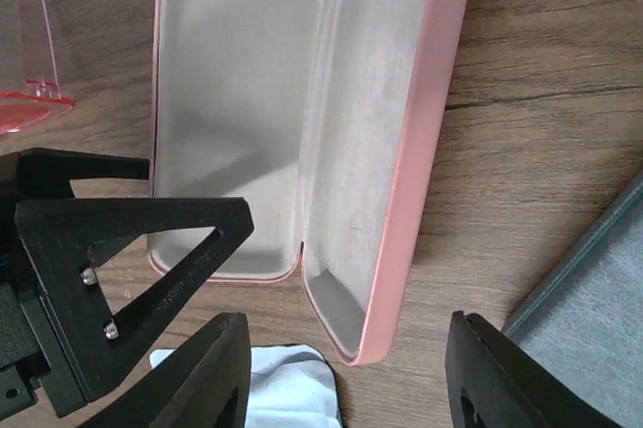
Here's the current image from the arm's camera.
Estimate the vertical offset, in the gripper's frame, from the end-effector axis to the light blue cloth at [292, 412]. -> 15.4 centimetres down.
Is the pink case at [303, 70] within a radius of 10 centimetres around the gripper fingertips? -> No.
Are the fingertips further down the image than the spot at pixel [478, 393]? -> No.
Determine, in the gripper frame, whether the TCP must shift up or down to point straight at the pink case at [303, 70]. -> Up.
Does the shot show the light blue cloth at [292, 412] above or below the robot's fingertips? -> Below.
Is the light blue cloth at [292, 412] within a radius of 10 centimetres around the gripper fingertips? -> No.
